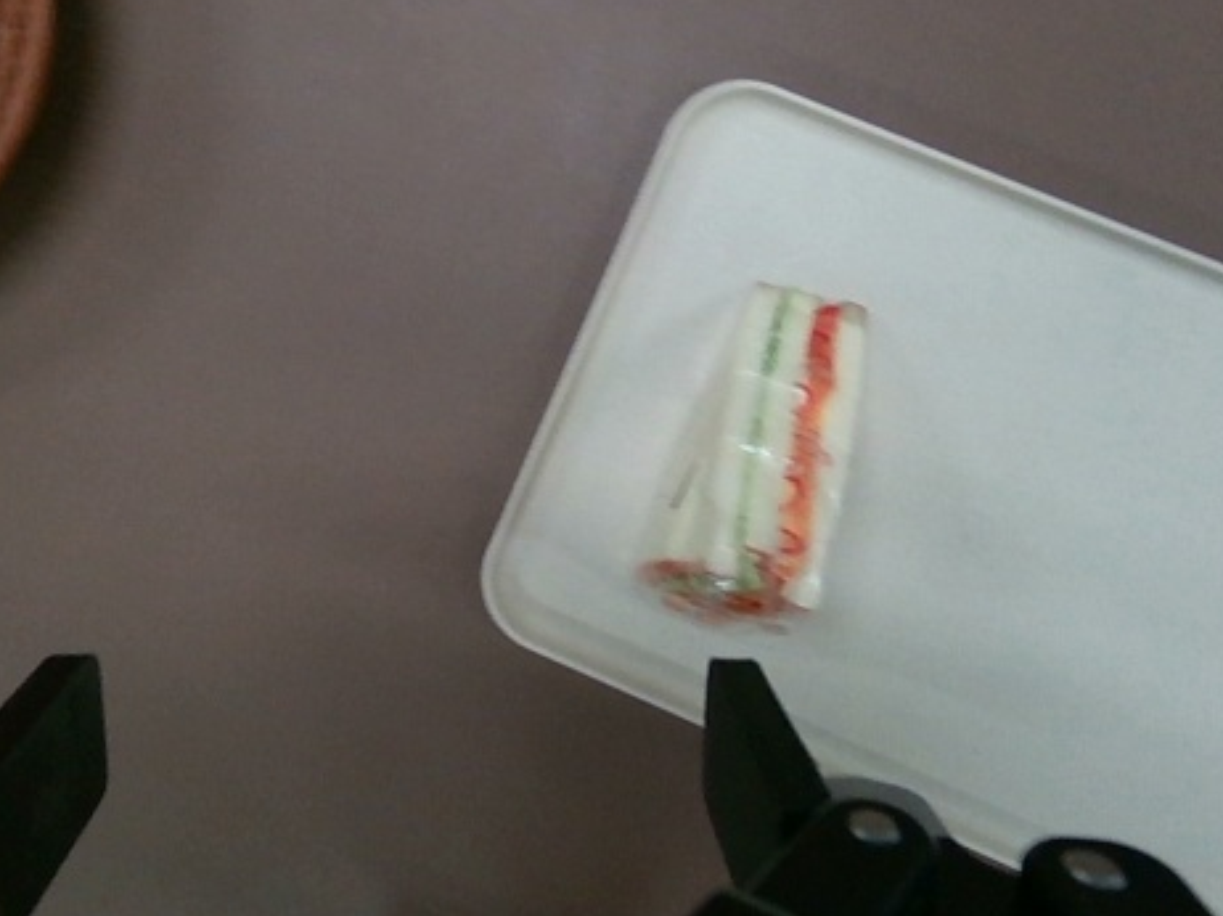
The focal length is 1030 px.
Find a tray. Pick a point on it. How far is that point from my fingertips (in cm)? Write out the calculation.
Where the fingertips would meet: pixel (412, 671), depth: about 16.3 cm
Tray: pixel (1068, 639), depth: about 43.2 cm
Forward = object depth - fingertip depth = 43.2 - 16.3 = 26.9 cm
Right of the fingertips: about 25.7 cm
Down from the fingertips: about 7.4 cm
Straight-line distance = sqrt(forward^2 + right^2 + down^2) = sqrt(26.9^2 + 25.7^2 + 7.4^2) = 37.9 cm
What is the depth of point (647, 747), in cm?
46.2
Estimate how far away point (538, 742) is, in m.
0.468
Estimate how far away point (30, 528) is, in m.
0.496
